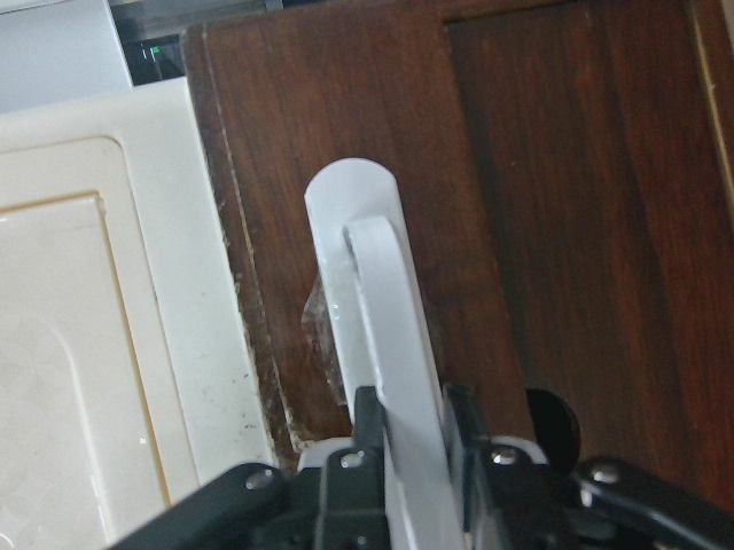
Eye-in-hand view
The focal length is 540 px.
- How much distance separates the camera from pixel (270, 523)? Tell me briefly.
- In this image, the depth of pixel (270, 523) is roughly 0.101 metres.
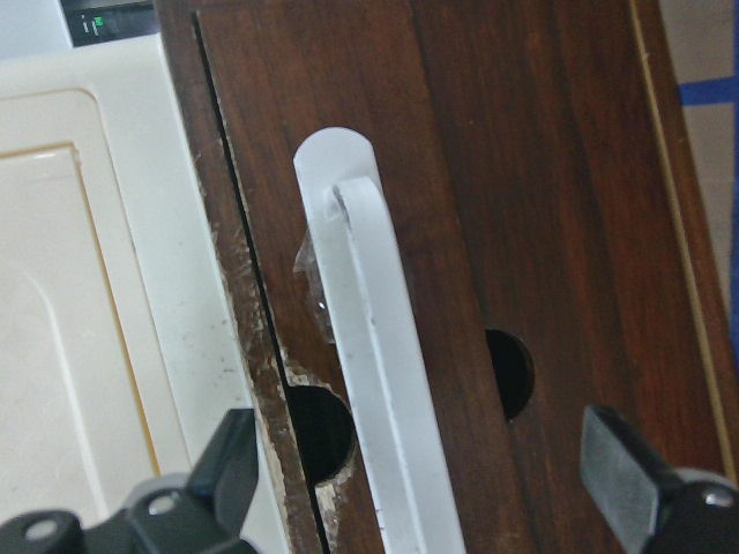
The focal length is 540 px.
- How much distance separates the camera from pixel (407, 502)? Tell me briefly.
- In this image, the depth of pixel (407, 502) is roughly 0.194 metres.
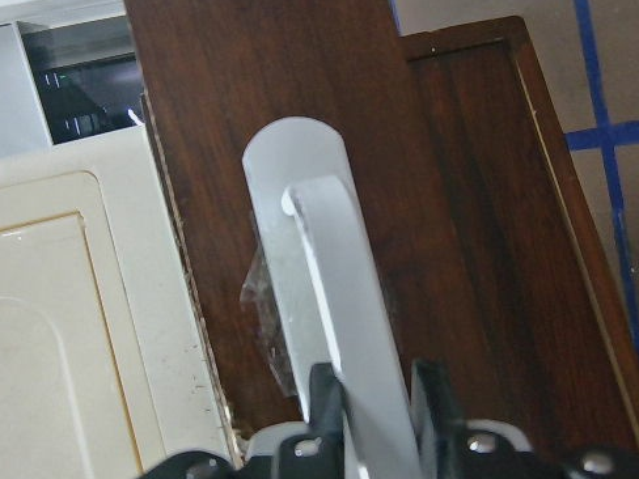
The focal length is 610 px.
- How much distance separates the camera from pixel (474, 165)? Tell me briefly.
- In this image, the depth of pixel (474, 165) is roughly 0.309 metres.
